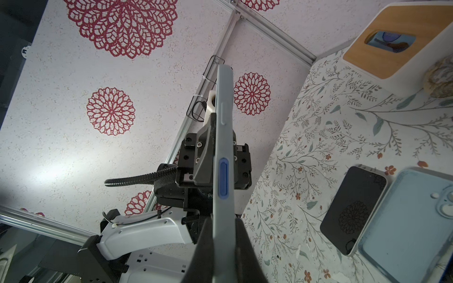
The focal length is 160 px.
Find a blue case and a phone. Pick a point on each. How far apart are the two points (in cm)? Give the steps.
Blue case: pixel (406, 239), depth ~ 22.6 cm
Phone: pixel (359, 195), depth ~ 29.6 cm
Gap in the image plane ~ 3.6 cm
Depth gap = 29.6 - 22.6 = 7.0 cm
Total distance = sqrt(gap in the image plane**2 + depth gap**2) = sqrt(3.6**2 + 7.0**2) = 7.9 cm
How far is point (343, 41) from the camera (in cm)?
54.7
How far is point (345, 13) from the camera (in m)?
0.462
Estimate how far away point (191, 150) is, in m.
0.211
